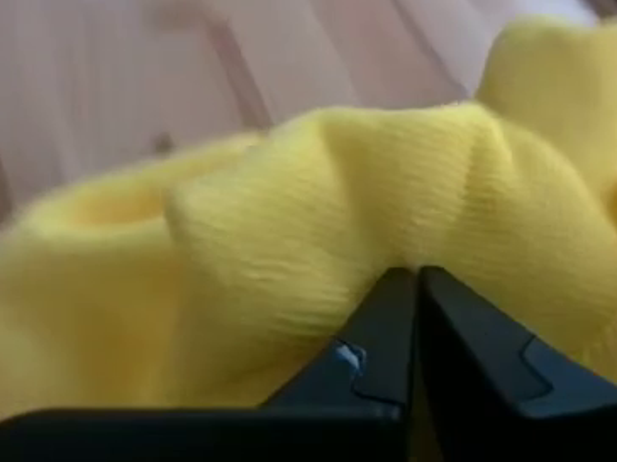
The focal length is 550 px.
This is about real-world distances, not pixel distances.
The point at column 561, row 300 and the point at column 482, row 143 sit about 3.3 cm from each other.
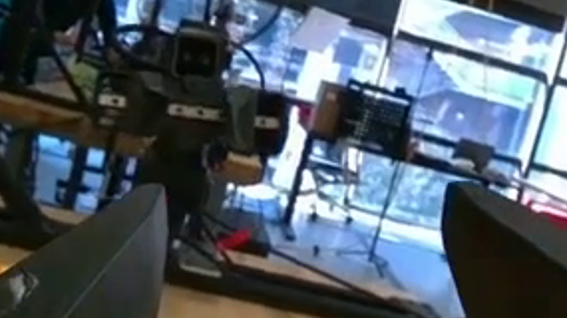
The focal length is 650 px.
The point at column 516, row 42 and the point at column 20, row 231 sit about 470.0 cm from each other.
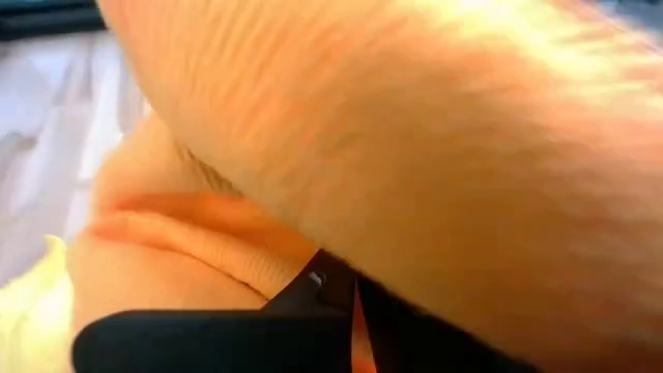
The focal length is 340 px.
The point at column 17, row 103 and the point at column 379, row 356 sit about 43.5 cm from each other.
